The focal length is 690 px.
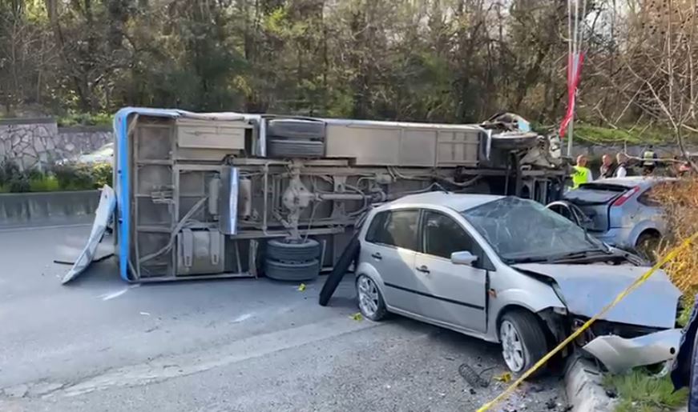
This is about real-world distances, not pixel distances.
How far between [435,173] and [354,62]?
13.9 m

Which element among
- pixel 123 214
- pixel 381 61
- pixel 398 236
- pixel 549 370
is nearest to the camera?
pixel 549 370

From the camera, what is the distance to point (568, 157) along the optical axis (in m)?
13.4

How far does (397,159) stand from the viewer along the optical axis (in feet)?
37.2

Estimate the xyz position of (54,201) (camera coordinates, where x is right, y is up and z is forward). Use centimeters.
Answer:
(-697, 11, 1642)

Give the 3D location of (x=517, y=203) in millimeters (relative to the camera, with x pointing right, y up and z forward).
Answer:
(1878, 27, 7730)

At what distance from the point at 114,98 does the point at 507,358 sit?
19.2m

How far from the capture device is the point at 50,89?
21250 millimetres

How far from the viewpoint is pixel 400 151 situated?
11.3 m

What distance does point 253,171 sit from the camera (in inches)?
413

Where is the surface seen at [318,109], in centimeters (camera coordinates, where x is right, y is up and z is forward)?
(-108, 344, 2455)

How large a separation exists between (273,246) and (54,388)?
4.73m

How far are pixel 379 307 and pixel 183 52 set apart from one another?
54.1 ft

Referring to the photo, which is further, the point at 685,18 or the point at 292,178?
the point at 292,178

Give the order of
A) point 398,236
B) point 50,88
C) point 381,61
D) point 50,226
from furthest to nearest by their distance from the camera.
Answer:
point 381,61, point 50,88, point 50,226, point 398,236

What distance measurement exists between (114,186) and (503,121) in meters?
7.01

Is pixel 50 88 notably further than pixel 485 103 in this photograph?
No

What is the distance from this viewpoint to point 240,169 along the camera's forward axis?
407 inches

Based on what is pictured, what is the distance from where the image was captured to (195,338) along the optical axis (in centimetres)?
746

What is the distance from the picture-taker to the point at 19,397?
5.70 metres

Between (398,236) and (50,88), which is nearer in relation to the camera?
(398,236)

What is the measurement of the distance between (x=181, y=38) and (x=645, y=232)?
16054mm

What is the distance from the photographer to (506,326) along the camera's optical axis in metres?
6.26
